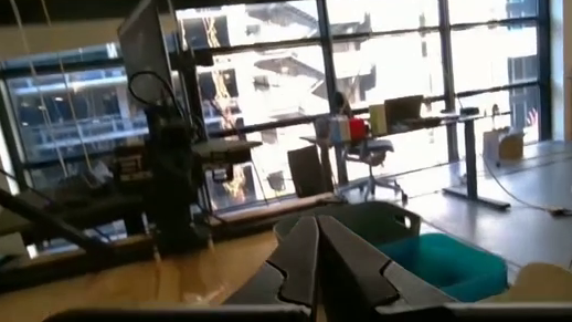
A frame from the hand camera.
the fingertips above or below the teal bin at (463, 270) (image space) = Above.
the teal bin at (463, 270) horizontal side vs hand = Right.
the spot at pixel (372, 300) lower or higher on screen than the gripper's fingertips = Lower.
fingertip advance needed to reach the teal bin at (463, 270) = 27 cm.
